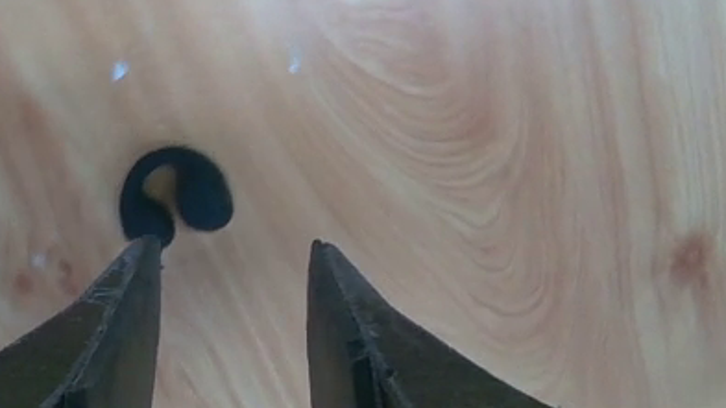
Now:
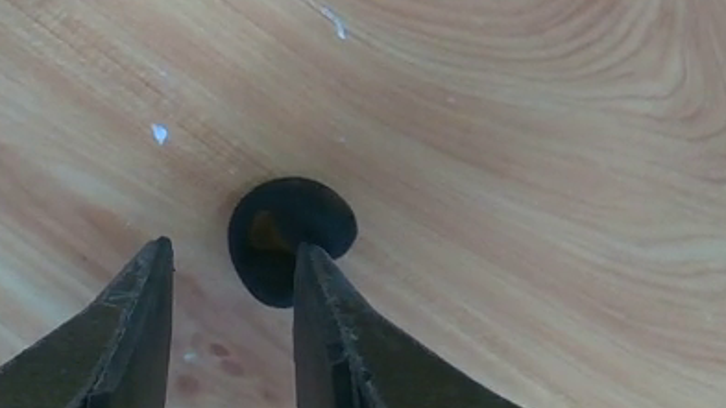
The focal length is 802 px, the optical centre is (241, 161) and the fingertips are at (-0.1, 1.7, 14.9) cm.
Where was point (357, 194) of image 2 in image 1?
[239, 193]
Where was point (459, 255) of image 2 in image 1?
[287, 276]
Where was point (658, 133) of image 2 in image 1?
[461, 251]
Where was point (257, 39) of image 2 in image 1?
[234, 39]
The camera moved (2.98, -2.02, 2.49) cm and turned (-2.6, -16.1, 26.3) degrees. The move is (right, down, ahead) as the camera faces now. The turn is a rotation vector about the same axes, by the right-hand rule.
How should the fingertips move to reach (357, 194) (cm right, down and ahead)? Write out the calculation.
Same point in image 1: (239, 193)
Lens distortion: small
With the camera's turn undone = (239, 193) rotated by (2.6, 16.1, -26.3) degrees = (469, 103)
Disparity in x = 469 - 357 = 112 px
Pixels from centre = 469 - 241 = 228 px
Depth = (focal length · move right - pixels from centre · move ahead) / disparity = (802 · 2.98 - 228 · 2.49) / 112 = (2389.96 - 567.72) / 112 = 1822.24 / 112 = 16.3 cm
Right of the camera = (x - centre x) · depth / focal length = (357 - 241) · 16.3 / 802 = 2.4 cm
Down from the camera = (y - centre y) · depth / focal length = (194 - 161) · 16.3 / 802 = 0.7 cm
Offset = (right, down, depth) - fingertips = (2.4, 0.7, 16.3) - (-0.1, 1.7, 14.9) = (2.5, -1.0, 1.4) cm
Between the fingers? no
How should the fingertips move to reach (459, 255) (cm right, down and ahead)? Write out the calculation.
Same point in image 1: (287, 276)
Lens distortion: small
With the camera's turn undone = (287, 276) rotated by (2.6, 16.1, -26.3) degrees = (556, 159)
Disparity in x = 556 - 459 = 97 px
Pixels from centre = 556 - 241 = 315 px
Depth = (focal length · move right - pixels from centre · move ahead) / disparity = (802 · 2.98 - 315 · 2.49) / 97 = (2389.96 - 784.35) / 97 = 1605.61 / 97 = 16.6 cm
Right of the camera = (x - centre x) · depth / focal length = (459 - 241) · 16.6 / 802 = 4.5 cm
Down from the camera = (y - centre y) · depth / focal length = (255 - 161) · 16.6 / 802 = 1.9 cm
Offset = (right, down, depth) - fingertips = (4.5, 1.9, 16.6) - (-0.1, 1.7, 14.9) = (4.6, 0.2, 1.7) cm
Between the fingers? maybe
